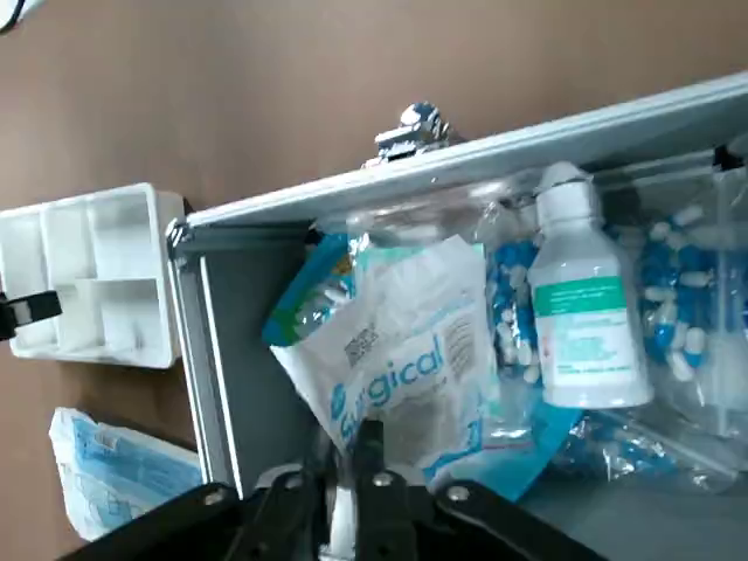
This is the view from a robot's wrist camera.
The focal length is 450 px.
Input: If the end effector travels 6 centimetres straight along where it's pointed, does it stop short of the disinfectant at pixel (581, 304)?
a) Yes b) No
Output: b
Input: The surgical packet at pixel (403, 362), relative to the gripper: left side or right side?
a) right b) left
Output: a
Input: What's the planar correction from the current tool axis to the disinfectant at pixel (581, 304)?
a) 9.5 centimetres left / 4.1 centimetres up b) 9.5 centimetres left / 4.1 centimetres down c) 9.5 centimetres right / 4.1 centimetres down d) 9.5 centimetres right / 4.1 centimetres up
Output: d
